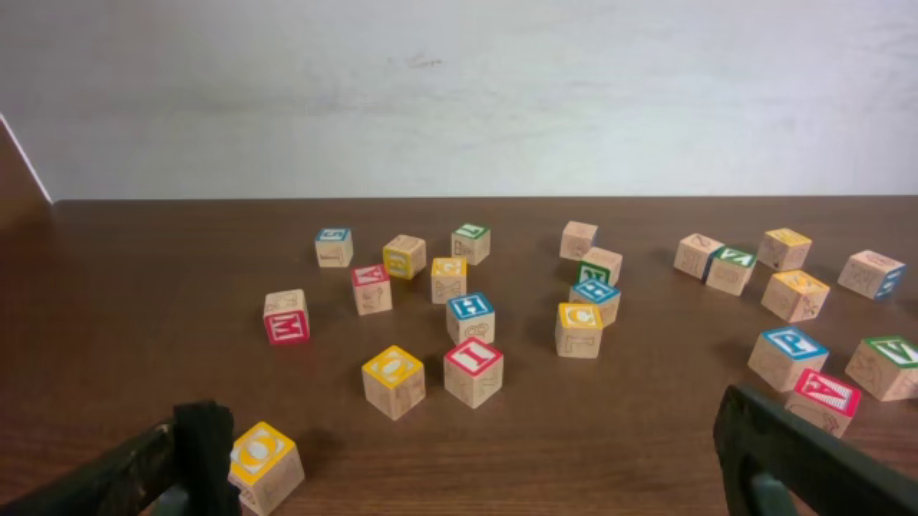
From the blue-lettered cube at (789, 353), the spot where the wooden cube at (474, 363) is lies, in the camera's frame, 21.8 cm left, 0.4 cm down and 0.7 cm back.
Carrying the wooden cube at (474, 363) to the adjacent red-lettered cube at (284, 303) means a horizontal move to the left in the frame.
